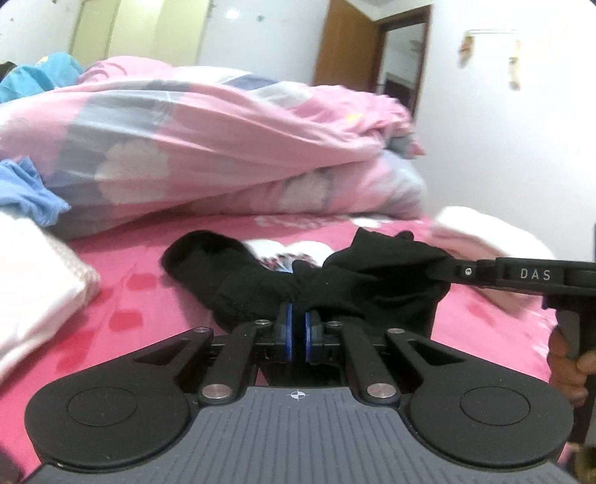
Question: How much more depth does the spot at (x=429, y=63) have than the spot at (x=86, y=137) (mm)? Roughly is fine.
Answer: about 1332mm

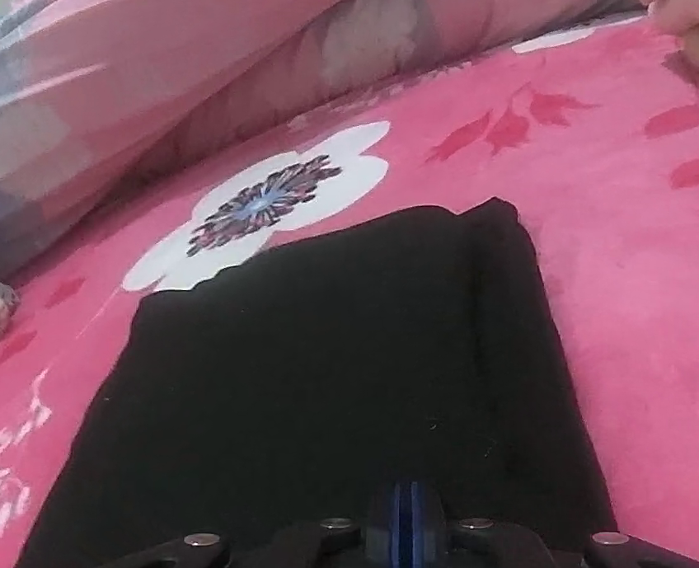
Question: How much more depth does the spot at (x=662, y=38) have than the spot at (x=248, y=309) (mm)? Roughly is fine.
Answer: about 211mm

